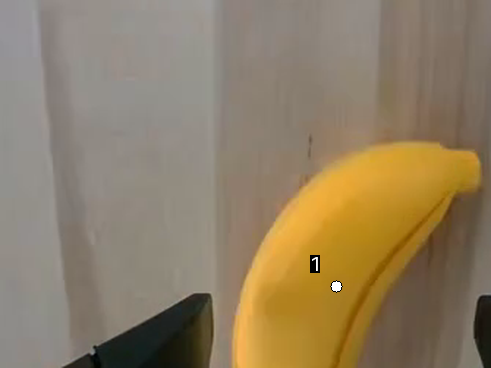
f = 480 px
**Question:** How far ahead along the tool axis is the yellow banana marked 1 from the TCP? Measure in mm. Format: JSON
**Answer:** {"value_mm": 18}

